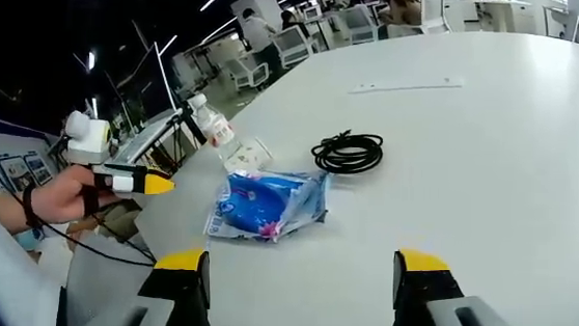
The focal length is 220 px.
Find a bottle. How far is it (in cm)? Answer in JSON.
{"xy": [213, 123], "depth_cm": 42.5}
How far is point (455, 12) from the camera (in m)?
1.777
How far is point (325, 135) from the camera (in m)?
0.430
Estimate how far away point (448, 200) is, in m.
0.208
